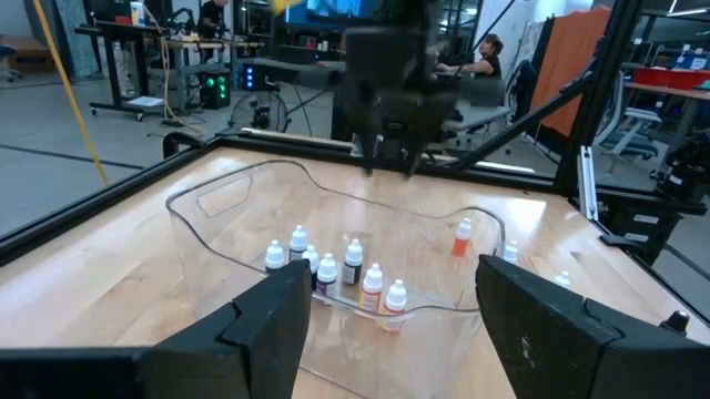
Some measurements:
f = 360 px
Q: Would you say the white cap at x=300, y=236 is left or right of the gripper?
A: Left for the white cap at x=300, y=236.
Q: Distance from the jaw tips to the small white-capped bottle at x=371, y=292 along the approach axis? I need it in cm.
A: 19.1 cm along the approach axis.
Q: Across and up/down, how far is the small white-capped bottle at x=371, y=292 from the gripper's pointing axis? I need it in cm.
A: Shift 0.1 cm to the right and 13.7 cm down.
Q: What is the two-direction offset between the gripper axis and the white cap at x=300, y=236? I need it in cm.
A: The in-plane displacement from the gripper axis to the white cap at x=300, y=236 amounts to 7.3 cm to the left and 10.9 cm down.
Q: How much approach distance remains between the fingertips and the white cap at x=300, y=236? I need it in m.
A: Still 0.253 m.
